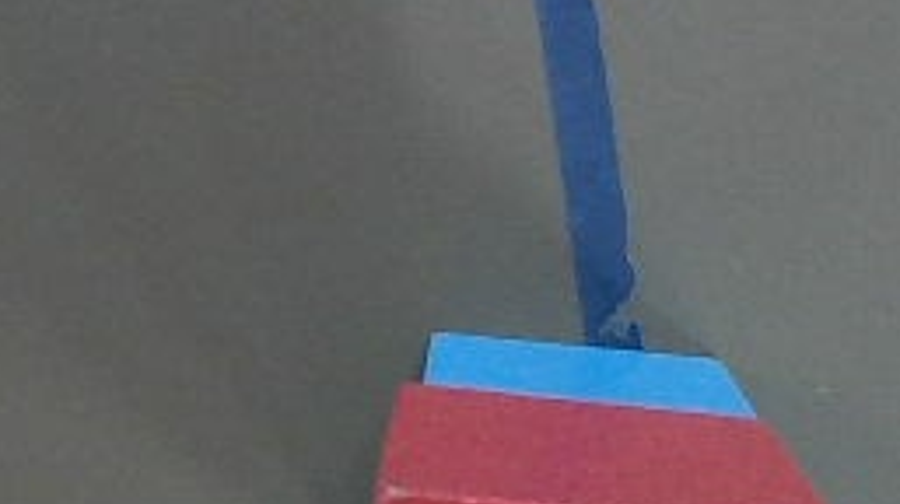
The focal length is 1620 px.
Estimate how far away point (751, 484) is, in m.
0.20
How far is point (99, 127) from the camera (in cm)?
26.7
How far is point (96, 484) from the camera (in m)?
0.27
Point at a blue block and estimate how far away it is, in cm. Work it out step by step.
Pixel: (653, 386)
Edges: (430, 357), (740, 389)
Size in pixels = √((740 - 430)² + (389 - 357)²) = 312 px
Physical size ≈ 4.8 cm
Depth = focal length × physical size / size in pixels = 1620 × 4.8 / 312 = 24.9 cm
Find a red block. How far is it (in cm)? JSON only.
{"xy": [474, 460], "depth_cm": 20.1}
